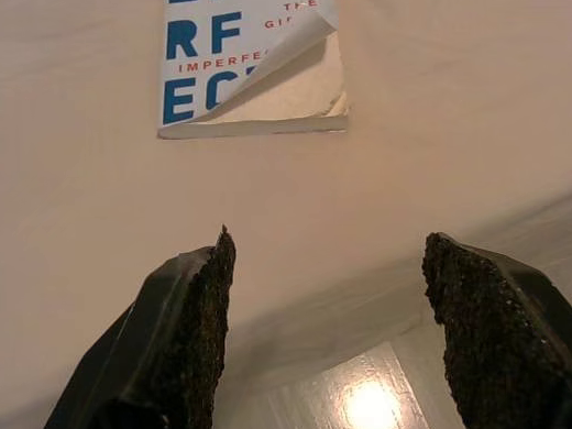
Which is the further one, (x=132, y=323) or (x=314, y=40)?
(x=314, y=40)

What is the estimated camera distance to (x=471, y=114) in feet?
0.873

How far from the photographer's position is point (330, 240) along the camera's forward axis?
243mm

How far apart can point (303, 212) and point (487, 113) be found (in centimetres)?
12.9

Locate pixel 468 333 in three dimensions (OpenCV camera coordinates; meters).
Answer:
(0.035, 0.023, 0.085)

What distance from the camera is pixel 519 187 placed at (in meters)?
0.253

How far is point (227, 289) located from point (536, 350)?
7.0 centimetres

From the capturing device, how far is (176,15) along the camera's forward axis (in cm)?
27.7

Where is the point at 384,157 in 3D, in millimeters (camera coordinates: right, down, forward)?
(57, -33, 257)

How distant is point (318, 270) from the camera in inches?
9.40

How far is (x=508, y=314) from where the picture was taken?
71 millimetres

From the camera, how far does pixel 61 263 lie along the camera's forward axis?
235 mm

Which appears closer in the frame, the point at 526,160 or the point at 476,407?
the point at 476,407

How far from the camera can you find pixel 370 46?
0.279 metres

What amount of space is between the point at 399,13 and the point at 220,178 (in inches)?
6.32

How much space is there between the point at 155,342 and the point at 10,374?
0.671ft

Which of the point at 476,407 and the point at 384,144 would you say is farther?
the point at 384,144

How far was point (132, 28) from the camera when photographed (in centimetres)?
27.8

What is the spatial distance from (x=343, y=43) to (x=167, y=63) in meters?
0.109

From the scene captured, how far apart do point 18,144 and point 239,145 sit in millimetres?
127

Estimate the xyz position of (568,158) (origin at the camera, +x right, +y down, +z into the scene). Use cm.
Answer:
(16.5, -3.3, 25.8)
